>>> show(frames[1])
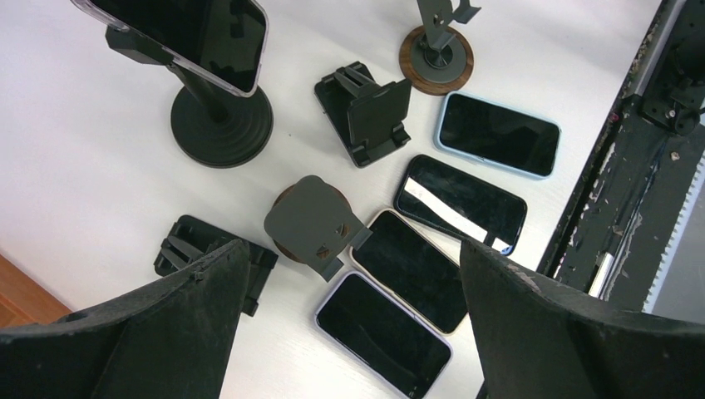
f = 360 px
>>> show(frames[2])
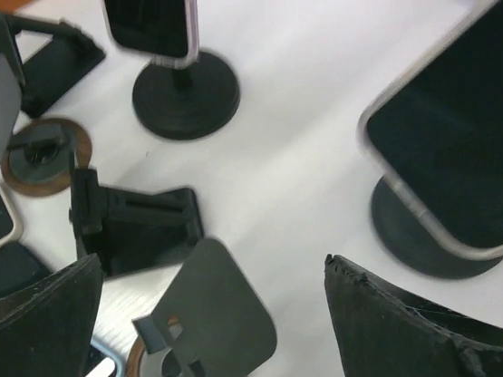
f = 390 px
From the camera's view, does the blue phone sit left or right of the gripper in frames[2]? left
